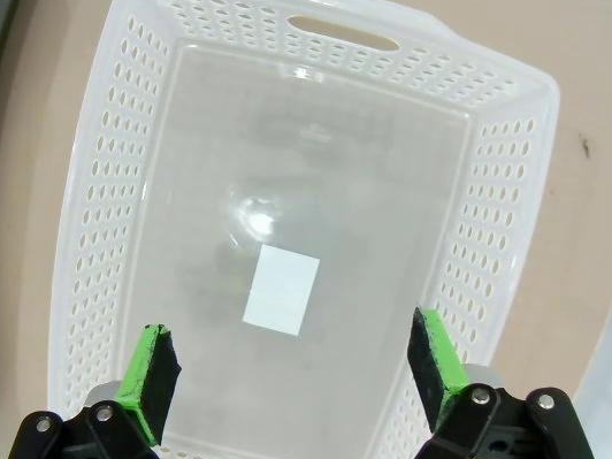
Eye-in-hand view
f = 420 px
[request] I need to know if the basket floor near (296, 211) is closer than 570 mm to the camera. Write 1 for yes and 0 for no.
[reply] 1
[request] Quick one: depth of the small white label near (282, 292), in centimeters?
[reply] 25.4 cm
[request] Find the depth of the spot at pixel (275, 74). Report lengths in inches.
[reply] 9.3 in
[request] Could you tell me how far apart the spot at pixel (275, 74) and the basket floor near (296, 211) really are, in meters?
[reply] 0.083 m
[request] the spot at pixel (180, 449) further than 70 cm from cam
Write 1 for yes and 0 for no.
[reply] 0
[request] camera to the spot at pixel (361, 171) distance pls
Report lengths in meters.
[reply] 0.247 m
